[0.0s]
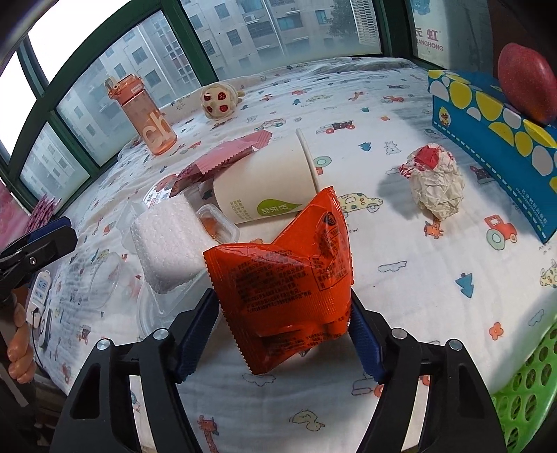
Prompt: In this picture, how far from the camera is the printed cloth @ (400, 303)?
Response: 11.9 cm.

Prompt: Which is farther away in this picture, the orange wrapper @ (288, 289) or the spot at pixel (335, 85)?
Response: The spot at pixel (335, 85).

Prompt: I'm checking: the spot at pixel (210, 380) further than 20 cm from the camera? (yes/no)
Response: No.

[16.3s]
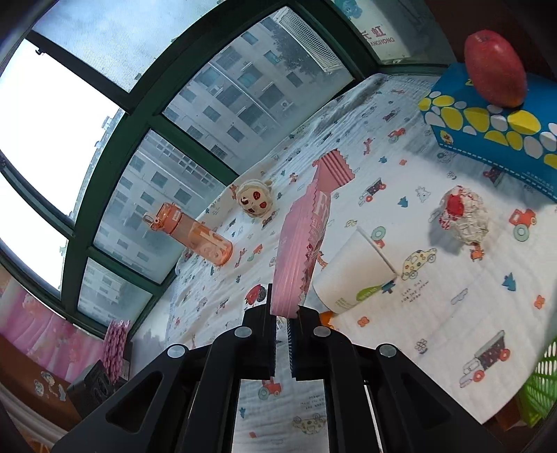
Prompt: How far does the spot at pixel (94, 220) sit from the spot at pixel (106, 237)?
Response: 9.9 cm.

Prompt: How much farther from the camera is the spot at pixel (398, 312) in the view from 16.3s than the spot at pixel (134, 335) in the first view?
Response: 2.7 cm.

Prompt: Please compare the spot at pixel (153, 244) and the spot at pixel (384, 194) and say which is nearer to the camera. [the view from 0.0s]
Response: The spot at pixel (153, 244).

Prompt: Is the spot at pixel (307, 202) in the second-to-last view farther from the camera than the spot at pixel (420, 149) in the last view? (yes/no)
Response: No.

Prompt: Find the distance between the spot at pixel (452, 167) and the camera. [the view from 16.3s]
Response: 21.3 cm.

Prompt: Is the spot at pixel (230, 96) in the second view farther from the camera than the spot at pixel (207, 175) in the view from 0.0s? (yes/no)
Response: Yes.

